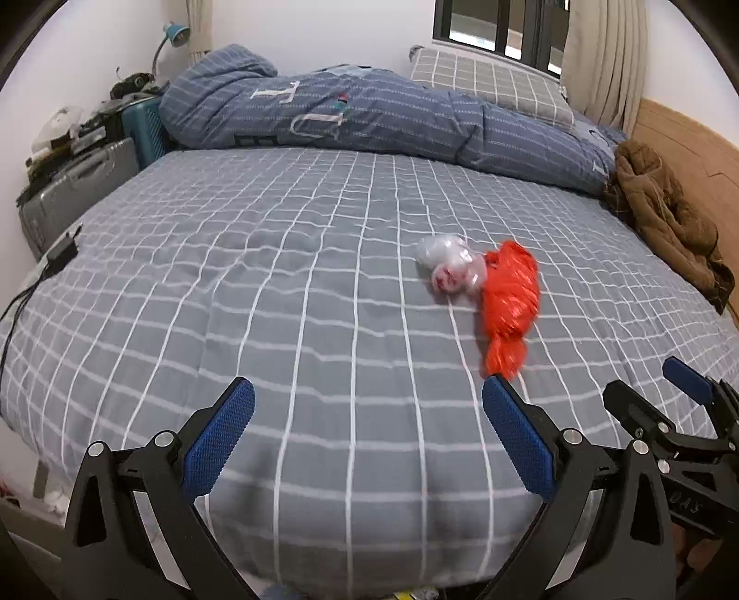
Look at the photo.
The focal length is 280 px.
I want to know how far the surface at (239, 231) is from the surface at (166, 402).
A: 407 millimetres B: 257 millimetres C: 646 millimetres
B: 257 millimetres

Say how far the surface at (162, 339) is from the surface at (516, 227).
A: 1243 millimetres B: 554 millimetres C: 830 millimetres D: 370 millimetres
B: 554 millimetres

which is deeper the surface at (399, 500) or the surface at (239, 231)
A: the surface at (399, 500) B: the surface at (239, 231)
B: the surface at (239, 231)

